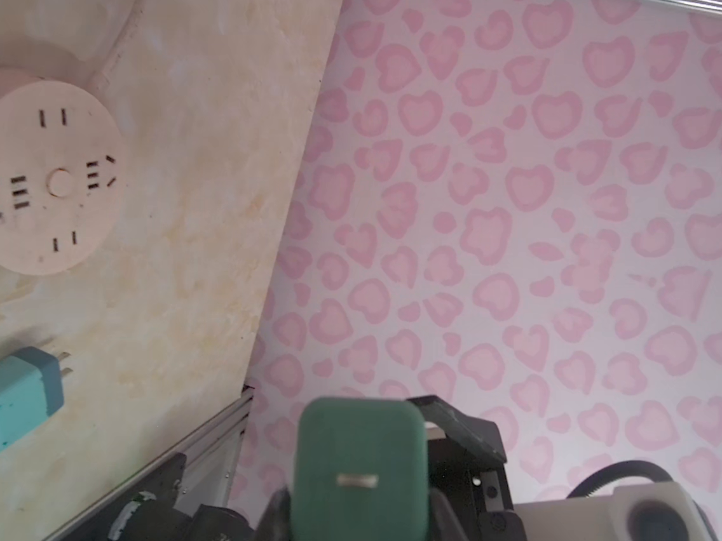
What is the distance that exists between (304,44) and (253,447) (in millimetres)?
627

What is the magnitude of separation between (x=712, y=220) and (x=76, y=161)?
0.78 m

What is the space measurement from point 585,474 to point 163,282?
674mm

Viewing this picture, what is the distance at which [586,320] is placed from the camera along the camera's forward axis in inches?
26.34

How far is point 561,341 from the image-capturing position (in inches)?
26.62

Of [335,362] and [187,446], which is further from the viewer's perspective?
[335,362]

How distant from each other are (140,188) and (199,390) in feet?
0.96

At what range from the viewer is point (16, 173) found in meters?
0.21

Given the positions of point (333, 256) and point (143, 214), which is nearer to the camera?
point (143, 214)

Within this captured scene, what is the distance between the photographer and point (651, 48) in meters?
0.64

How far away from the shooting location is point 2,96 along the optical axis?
0.20 m

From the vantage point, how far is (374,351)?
0.72 meters

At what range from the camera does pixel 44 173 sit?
22.7 centimetres

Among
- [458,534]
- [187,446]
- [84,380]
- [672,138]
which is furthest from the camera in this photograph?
[672,138]

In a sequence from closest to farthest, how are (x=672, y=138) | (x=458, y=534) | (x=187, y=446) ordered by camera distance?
(x=458, y=534)
(x=187, y=446)
(x=672, y=138)

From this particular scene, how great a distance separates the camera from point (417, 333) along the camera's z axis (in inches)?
28.06

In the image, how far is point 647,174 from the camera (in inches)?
25.41

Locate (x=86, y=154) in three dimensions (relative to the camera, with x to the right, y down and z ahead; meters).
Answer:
(-0.161, -0.064, 0.248)

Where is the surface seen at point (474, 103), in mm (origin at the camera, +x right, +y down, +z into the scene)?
(179, -248, 684)

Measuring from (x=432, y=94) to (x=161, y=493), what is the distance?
2.123ft

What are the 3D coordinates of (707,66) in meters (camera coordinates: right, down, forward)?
(0.497, -0.274, 0.625)

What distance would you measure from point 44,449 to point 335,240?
48.8 centimetres

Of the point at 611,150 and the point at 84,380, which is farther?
the point at 611,150
